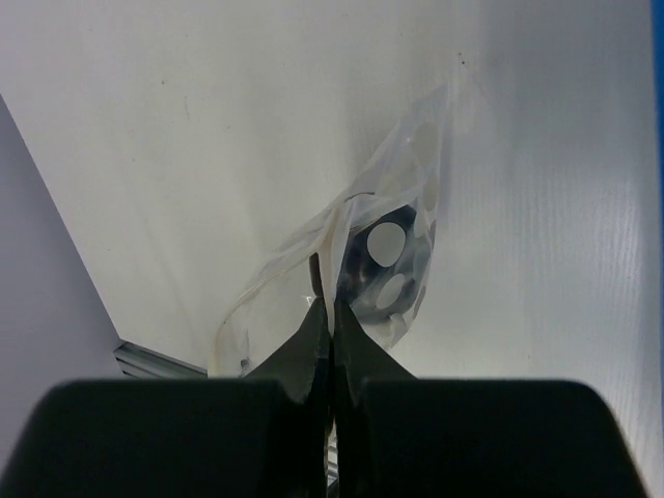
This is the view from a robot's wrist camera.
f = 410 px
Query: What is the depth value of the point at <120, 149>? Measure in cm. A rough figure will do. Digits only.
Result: 41
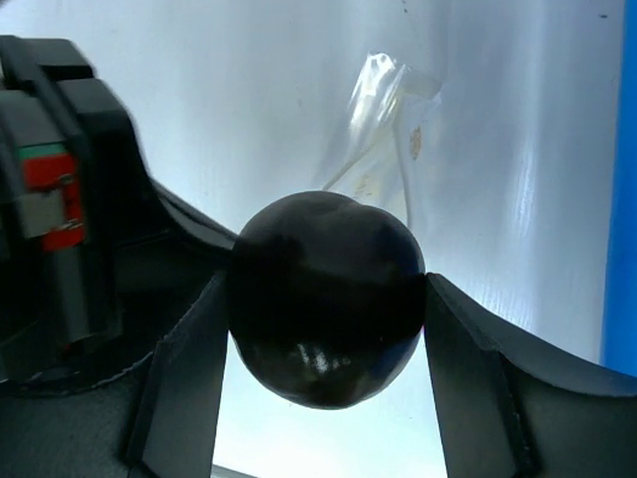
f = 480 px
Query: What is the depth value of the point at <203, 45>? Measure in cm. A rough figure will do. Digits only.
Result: 29
